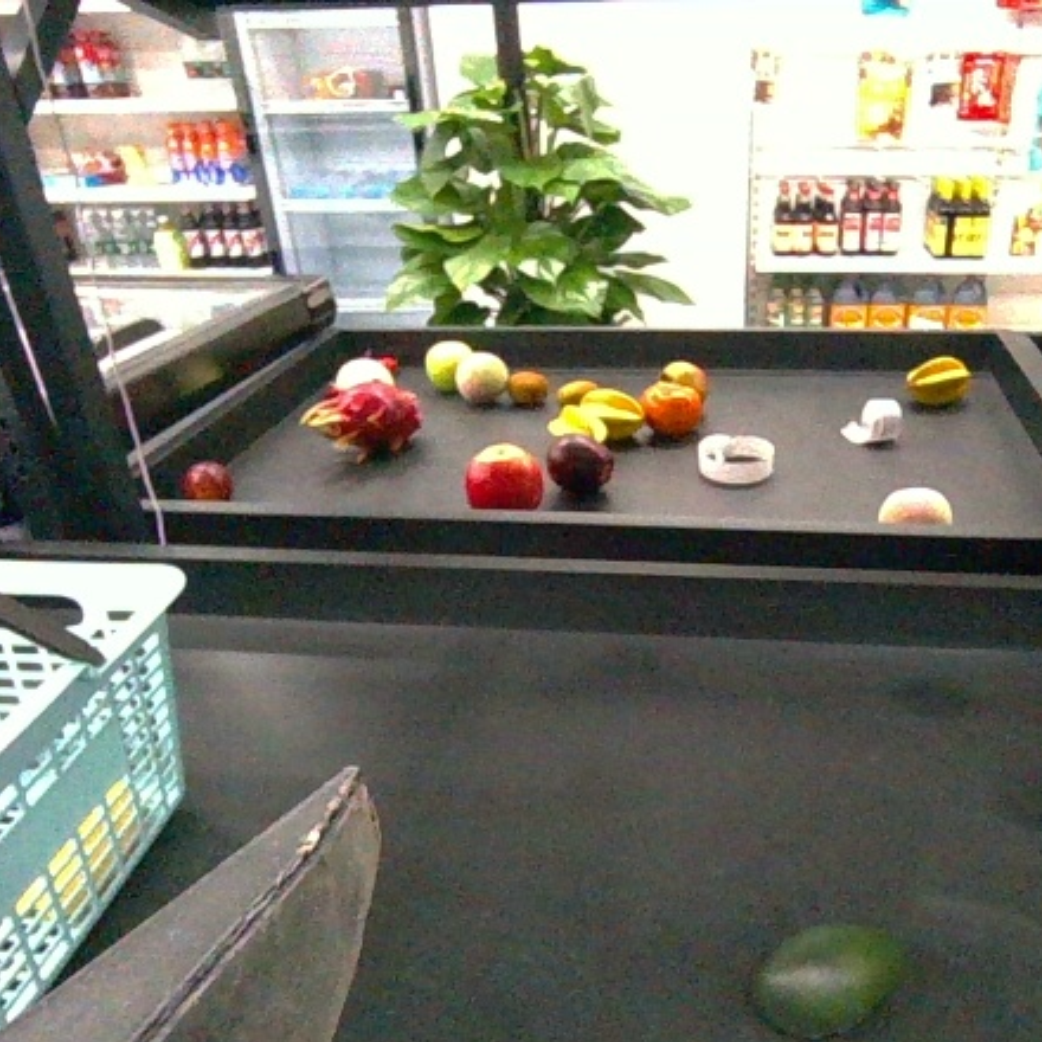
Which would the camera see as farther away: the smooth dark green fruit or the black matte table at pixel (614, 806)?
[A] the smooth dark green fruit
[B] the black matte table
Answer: B
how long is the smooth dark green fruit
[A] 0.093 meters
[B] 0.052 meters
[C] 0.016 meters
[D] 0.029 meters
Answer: A
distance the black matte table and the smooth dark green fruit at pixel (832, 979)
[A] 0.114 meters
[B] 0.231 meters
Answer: B
